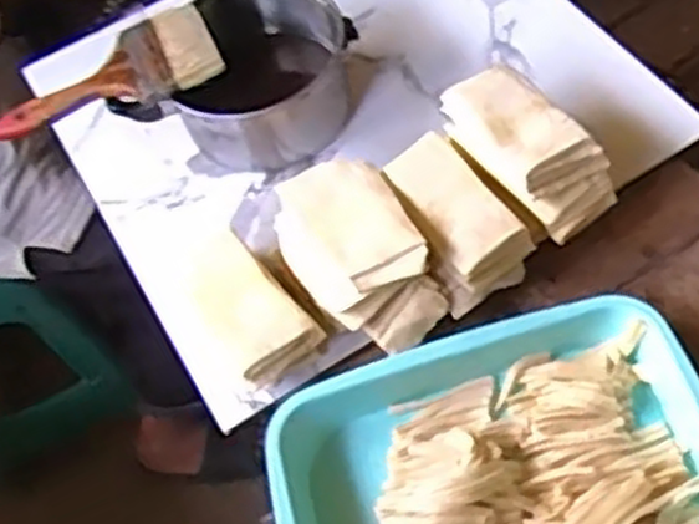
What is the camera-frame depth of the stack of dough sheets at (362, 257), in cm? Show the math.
Edge pixels: (302, 171), (417, 345)
Real size across the view ≈ 16.3 cm
Size in pixels = √((417 - 302)² + (345 - 171)²) = 209 px
Focal length ≈ 980 px
Depth = focal length · real size / size in pixels = 980 · 16.3 / 209 = 76.4 cm
